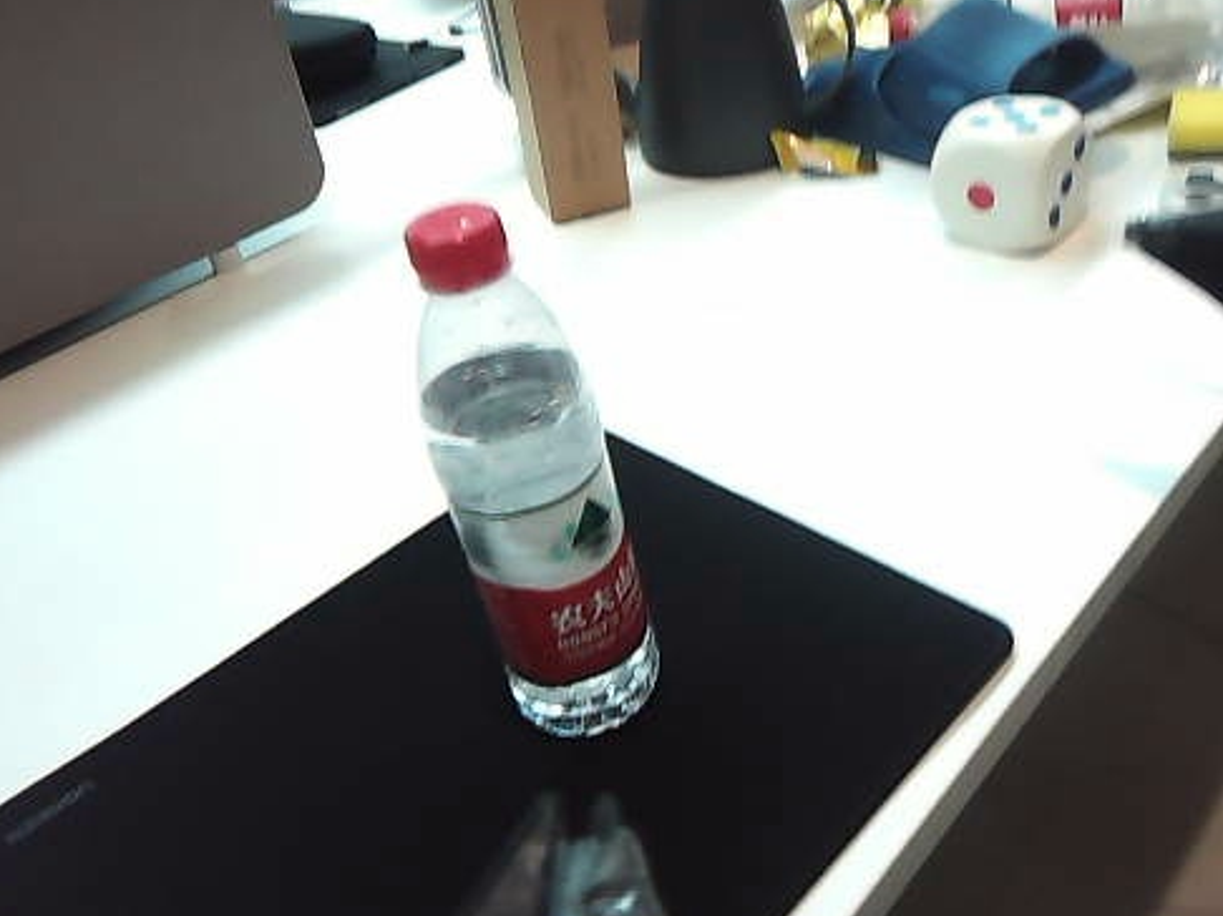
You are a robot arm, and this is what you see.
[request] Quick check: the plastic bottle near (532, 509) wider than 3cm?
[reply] Yes
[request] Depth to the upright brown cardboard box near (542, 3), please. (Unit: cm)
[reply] 81.2cm
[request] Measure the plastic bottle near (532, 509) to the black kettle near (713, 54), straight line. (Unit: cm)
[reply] 58.3cm
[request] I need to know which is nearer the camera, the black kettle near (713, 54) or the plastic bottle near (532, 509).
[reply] The plastic bottle
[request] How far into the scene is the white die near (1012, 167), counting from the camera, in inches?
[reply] 28.5in
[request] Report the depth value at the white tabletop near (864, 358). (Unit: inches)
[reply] 26.9in
